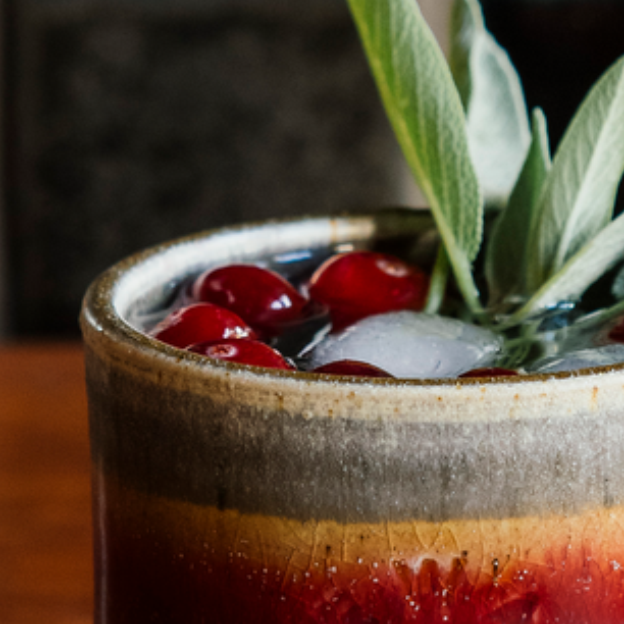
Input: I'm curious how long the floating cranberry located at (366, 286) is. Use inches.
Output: Looks like 0.6 inches.
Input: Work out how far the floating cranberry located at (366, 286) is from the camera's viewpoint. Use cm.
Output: Around 50.2 centimeters.
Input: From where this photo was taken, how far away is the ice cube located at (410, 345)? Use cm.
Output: Around 47.9 centimeters.
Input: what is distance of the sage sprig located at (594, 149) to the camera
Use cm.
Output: The sage sprig located at (594, 149) sits about 50.1 centimeters away.
